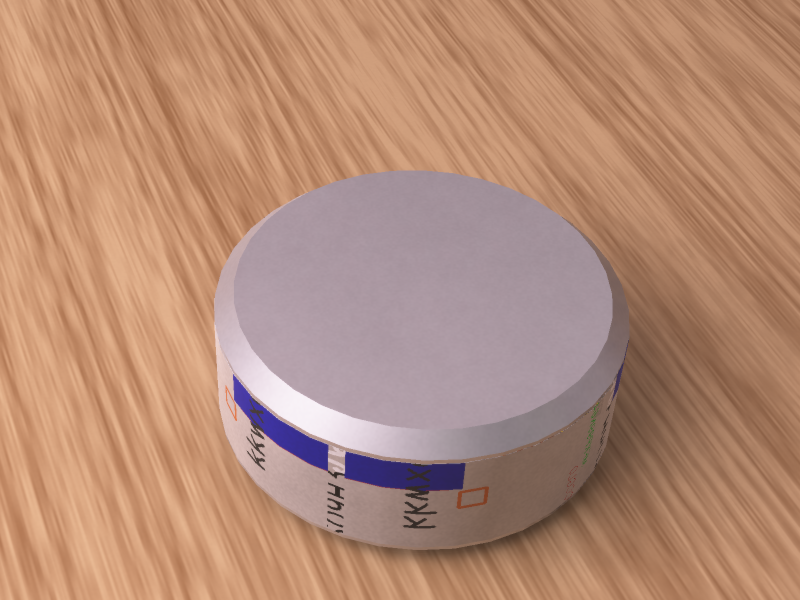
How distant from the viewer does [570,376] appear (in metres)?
0.279

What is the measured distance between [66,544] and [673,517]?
0.123 m

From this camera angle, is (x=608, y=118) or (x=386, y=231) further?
(x=608, y=118)

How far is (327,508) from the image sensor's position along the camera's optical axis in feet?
0.930

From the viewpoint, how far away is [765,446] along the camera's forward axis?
0.315 meters

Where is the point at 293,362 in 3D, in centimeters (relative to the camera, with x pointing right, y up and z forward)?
(-2.0, -1.2, 27.9)

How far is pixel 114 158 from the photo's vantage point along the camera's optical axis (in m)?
0.378

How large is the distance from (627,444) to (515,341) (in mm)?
45

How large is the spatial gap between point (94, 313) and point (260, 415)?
0.243 ft

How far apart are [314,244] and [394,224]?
18 mm

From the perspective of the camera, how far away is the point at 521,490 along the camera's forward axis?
0.281 meters

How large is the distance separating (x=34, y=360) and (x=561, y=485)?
121mm

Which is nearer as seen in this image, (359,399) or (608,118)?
(359,399)

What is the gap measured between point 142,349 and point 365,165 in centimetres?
8.5

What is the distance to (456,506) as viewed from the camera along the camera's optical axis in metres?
0.277

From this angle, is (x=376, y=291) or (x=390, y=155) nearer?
(x=376, y=291)

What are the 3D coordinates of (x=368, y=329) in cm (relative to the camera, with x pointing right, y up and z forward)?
(-0.6, -0.6, 28.6)

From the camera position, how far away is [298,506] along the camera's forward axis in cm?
28.8

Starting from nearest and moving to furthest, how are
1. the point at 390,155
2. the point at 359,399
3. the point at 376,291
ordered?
the point at 359,399
the point at 376,291
the point at 390,155

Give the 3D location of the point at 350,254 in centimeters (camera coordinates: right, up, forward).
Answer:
(-1.0, 0.9, 30.2)

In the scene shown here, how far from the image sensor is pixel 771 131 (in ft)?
1.312

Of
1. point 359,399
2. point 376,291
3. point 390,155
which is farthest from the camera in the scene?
point 390,155

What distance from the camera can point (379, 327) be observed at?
0.287 m
